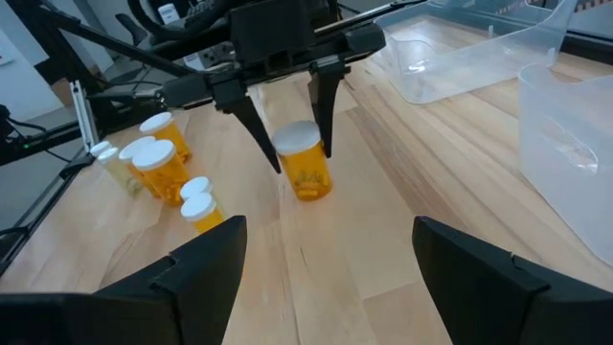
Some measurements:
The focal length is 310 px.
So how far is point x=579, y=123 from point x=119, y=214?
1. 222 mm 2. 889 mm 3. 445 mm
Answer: 3. 445 mm
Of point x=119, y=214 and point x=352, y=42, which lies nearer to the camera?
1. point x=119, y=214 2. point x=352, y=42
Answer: 2. point x=352, y=42
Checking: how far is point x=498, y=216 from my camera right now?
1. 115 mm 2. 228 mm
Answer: 2. 228 mm
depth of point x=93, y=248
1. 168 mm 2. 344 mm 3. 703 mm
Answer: 2. 344 mm
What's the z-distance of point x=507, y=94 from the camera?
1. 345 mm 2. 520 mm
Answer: 1. 345 mm
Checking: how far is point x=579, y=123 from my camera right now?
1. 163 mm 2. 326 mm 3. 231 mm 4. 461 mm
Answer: 1. 163 mm
